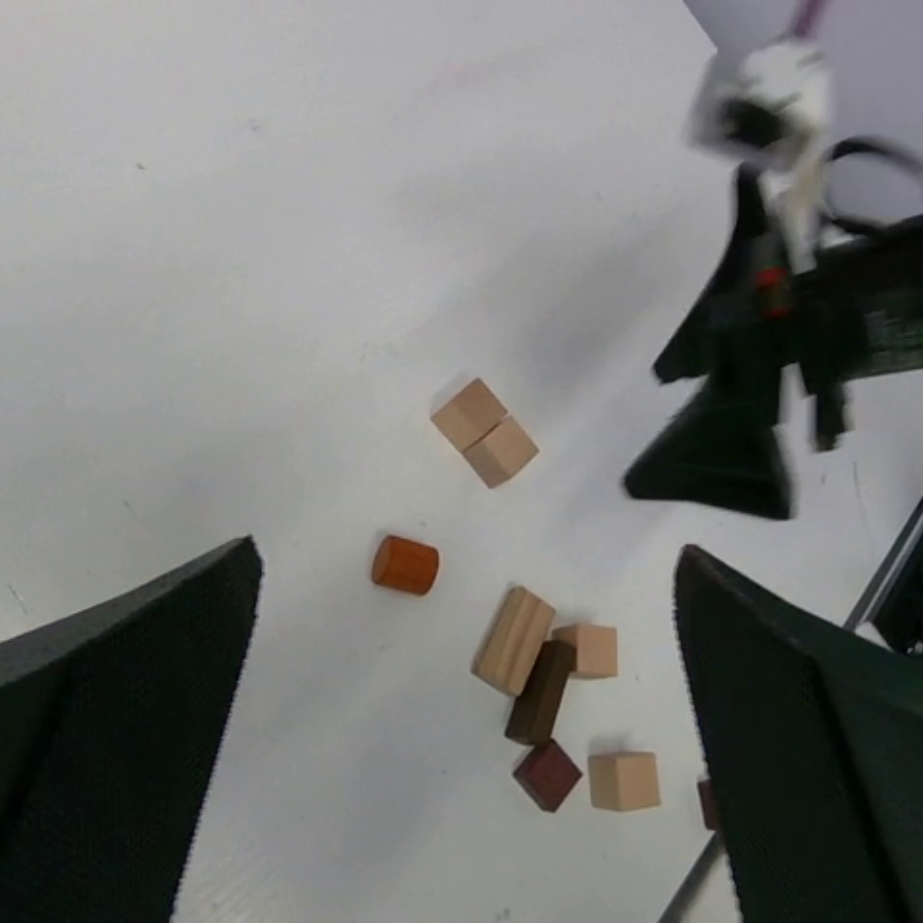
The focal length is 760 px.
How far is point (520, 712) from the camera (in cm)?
44.0
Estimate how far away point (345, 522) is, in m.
0.437
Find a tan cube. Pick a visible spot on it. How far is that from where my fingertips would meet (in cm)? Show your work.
Where the fingertips would meet: at (461, 556), depth ≈ 14.9 cm
Tan cube: at (623, 783), depth ≈ 44.0 cm
Forward = object depth − fingertip depth = 44.0 − 14.9 = 29.1 cm
Right of the fingertips ≈ 8.4 cm
Down from the fingertips ≈ 16.9 cm
Distance = √(forward² + right² + down²) = √(29.1² + 8.4² + 16.9²) = 34.7 cm
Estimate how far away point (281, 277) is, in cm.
46.3
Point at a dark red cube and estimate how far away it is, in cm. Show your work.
Position in the image: (547, 773)
Edge pixels: (527, 754), (568, 795)
Apparent size = √((568 − 527)² + (795 − 754)²) = 58 px
Real size ≈ 3.4 cm
Depth = focal length × real size ÷ apparent size = 760 × 3.4 ÷ 58 = 44.6 cm
